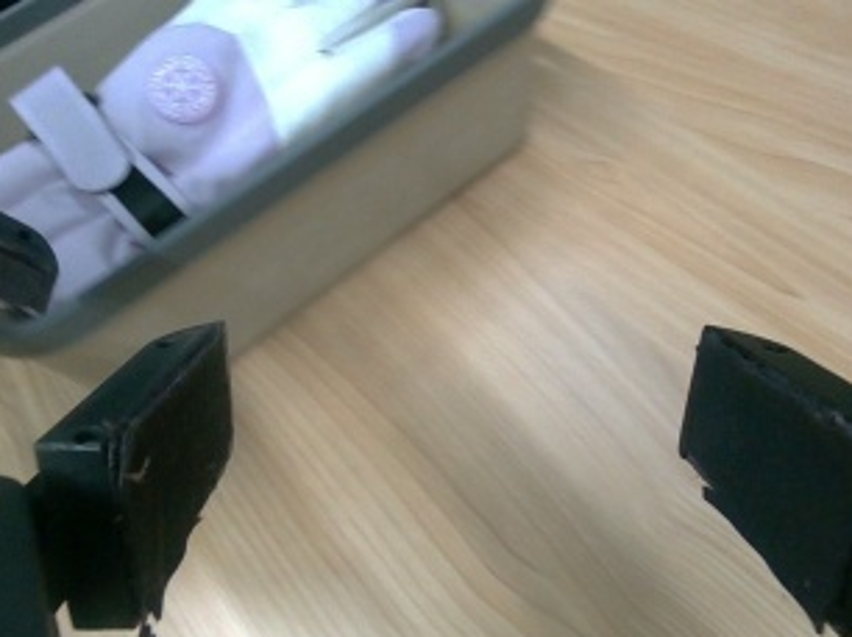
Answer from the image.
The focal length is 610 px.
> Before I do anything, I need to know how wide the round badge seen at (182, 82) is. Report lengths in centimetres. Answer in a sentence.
Side to side, the width of the round badge seen at (182, 82) is about 2.8 centimetres.
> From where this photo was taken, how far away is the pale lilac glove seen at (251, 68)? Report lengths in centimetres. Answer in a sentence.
From where the picture was taken, the pale lilac glove seen at (251, 68) is about 26.3 centimetres away.
